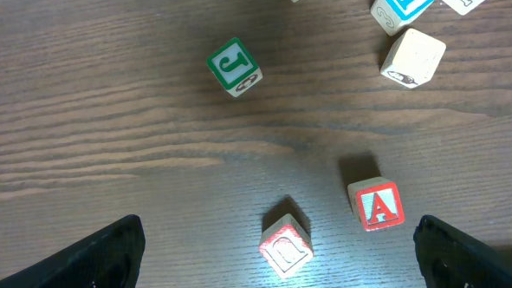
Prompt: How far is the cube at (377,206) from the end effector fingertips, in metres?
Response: Approximately 0.127 m.

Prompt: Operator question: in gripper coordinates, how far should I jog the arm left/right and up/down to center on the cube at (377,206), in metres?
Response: 0.072 m right; 0.062 m down.

